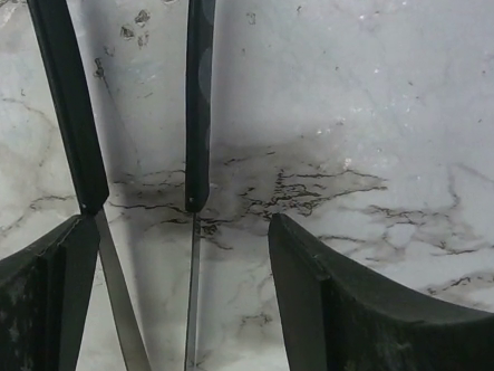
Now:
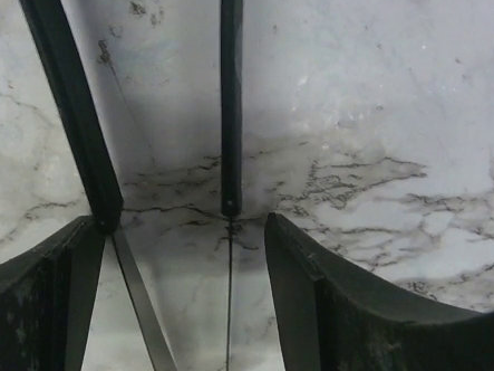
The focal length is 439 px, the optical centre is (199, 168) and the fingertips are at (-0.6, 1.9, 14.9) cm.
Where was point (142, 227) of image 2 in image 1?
[128, 222]
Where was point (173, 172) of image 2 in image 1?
[156, 174]
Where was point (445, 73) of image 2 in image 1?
[399, 94]
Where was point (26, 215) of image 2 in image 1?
[31, 205]
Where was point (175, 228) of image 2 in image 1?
[157, 225]
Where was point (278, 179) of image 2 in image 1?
[248, 185]
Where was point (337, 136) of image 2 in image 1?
[301, 148]
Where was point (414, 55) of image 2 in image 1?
[369, 77]
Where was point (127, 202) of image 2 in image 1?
[116, 198]
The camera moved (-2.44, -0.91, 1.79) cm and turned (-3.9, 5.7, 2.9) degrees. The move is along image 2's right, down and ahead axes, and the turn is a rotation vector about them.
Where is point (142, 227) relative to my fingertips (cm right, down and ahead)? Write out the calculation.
In image 1: (128, 222)
Lens distortion: small
Without the rotation = (128, 222) rotated by (3.9, -5.7, -2.9) degrees = (85, 197)
Disparity in x = 85 - 142 = -57 px
Pixels from centre = 85 - 199 = -114 px
Depth = (focal length * move right - pixels from centre * move ahead) / disparity = (439 * (-2.44) - (-114) * 1.79) / (-57) = (-1071.16 - (-204.06)) / (-57) = -867.1 / (-57) = 15.2 cm
Right of the camera = (x - centre x) * depth / focal length = (142 - 199) * 15.2 / 439 = -2.0 cm
Down from the camera = (y - centre y) * depth / focal length = (227 - 168) * 15.2 / 439 = 2.0 cm
Offset = (right, down, depth) - fingertips = (-2.0, 2.0, 15.2) - (-0.6, 1.9, 14.9) = (-1.4, 0.1, 0.3) cm
Would the fingertips close on that exact spot? yes
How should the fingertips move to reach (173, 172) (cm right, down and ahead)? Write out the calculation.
In image 1: (156, 174)
Lens distortion: small
Without the rotation = (156, 174) rotated by (3.9, -5.7, -2.9) degrees = (111, 147)
Disparity in x = 111 - 173 = -62 px
Pixels from centre = 111 - 199 = -88 px
Depth = (focal length * move right - pixels from centre * move ahead) / disparity = (439 * (-2.44) - (-88) * 1.79) / (-62) = (-1071.16 - (-157.52)) / (-62) = -913.64 / (-62) = 14.7 cm
Right of the camera = (x - centre x) * depth / focal length = (173 - 199) * 14.7 / 439 = -0.9 cm
Down from the camera = (y - centre y) * depth / focal length = (172 - 168) * 14.7 / 439 = 0.1 cm
Offset = (right, down, depth) - fingertips = (-0.9, 0.1, 14.7) - (-0.6, 1.9, 14.9) = (-0.3, -1.8, -0.2) cm
Would the fingertips close on that exact spot? maybe
